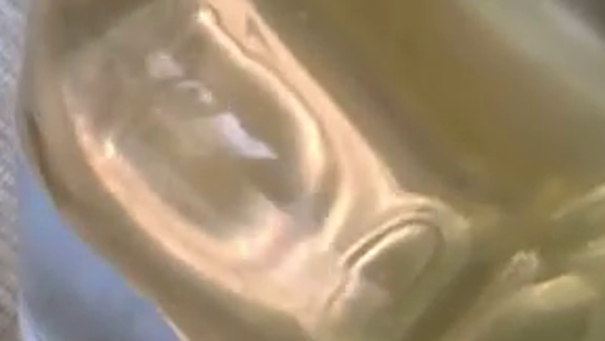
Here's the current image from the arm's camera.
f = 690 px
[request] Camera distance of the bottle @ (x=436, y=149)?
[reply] 20.3 centimeters
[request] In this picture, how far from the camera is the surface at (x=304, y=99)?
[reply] 19.1 centimeters
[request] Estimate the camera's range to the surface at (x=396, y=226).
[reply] 19.5 centimeters
